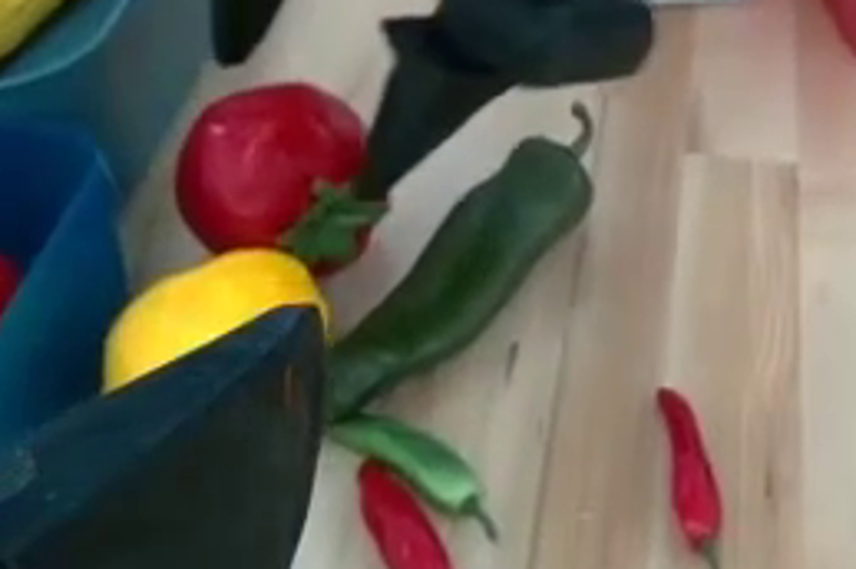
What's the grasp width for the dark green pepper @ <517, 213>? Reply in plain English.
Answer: A grasp on the dark green pepper @ <517, 213> requires a jaw opening of about 32mm.
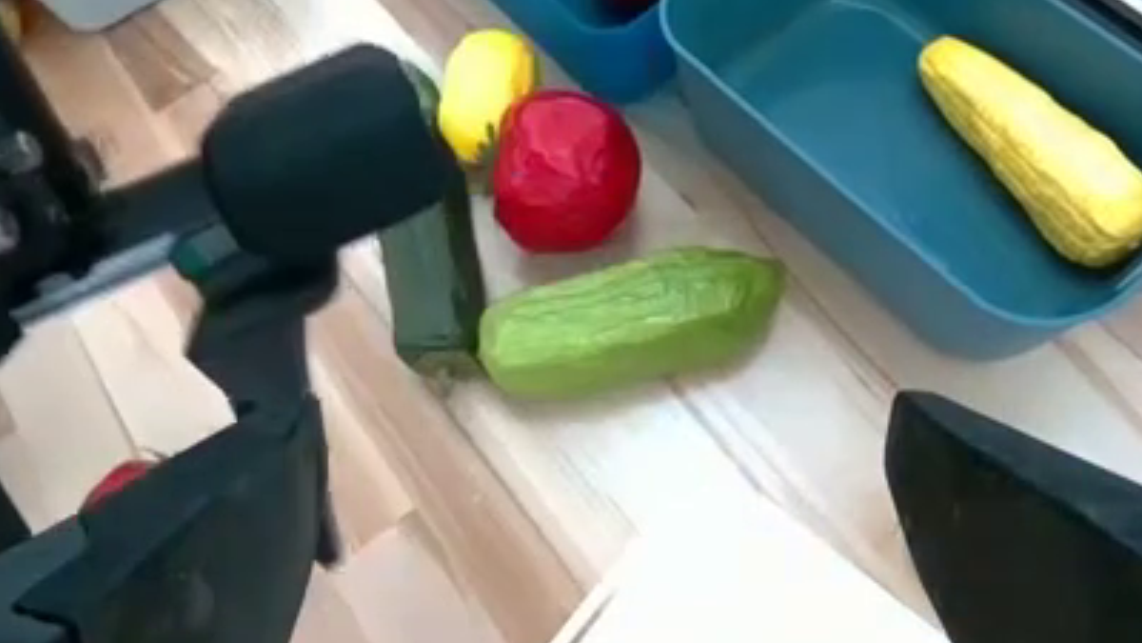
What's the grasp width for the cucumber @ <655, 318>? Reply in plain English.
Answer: A grasp on the cucumber @ <655, 318> requires a jaw opening of about 45mm.
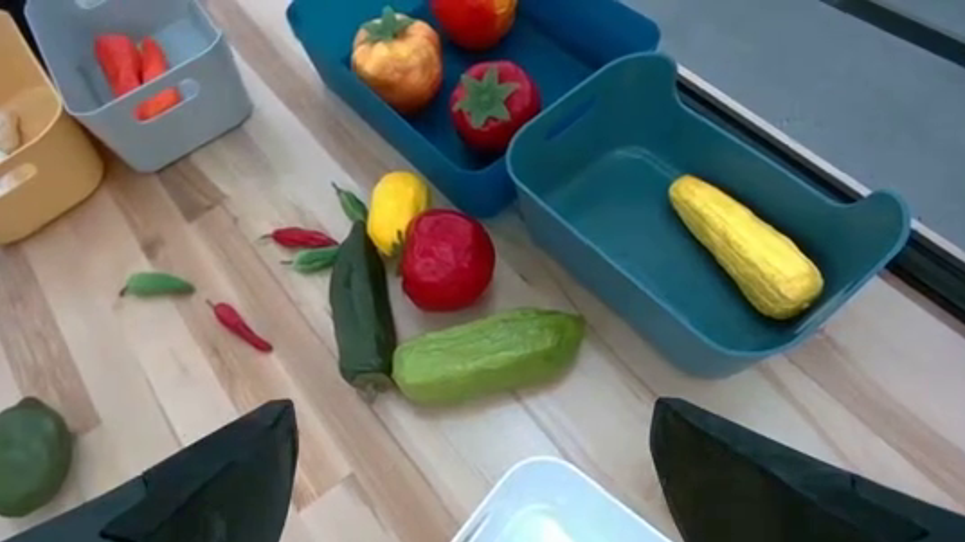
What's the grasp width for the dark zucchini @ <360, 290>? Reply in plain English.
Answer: A grasp on the dark zucchini @ <360, 290> requires a jaw opening of about 38mm.
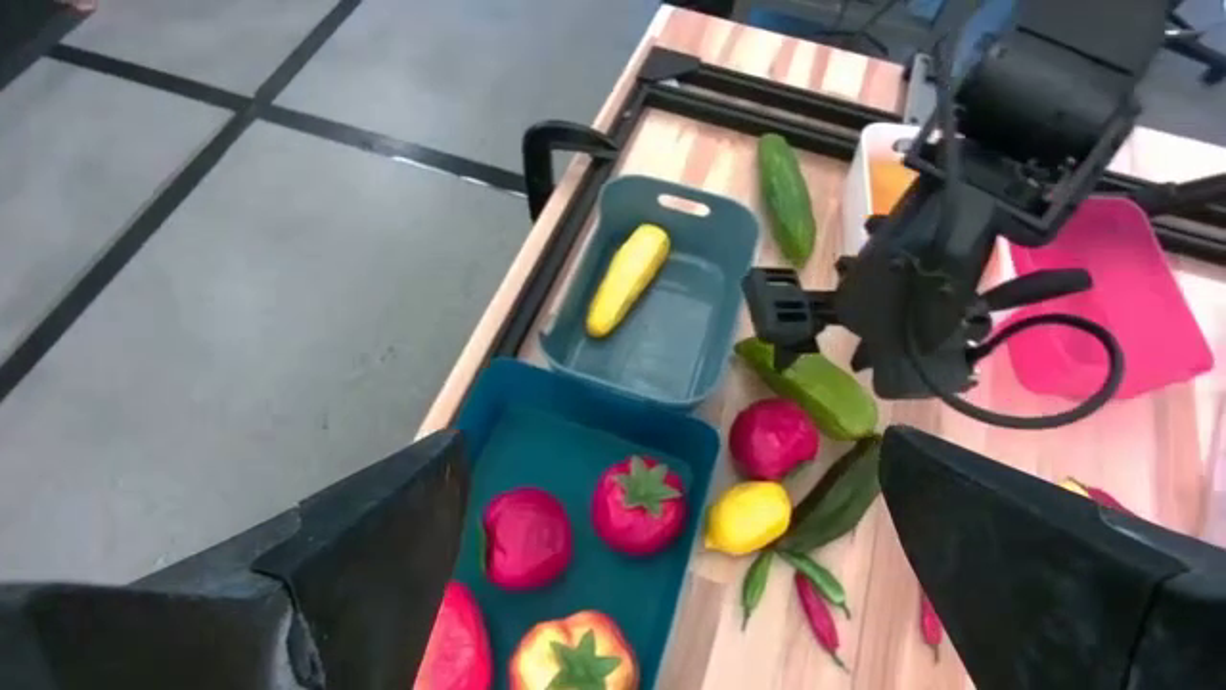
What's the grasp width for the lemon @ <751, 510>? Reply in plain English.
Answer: A grasp on the lemon @ <751, 510> requires a jaw opening of about 60mm.
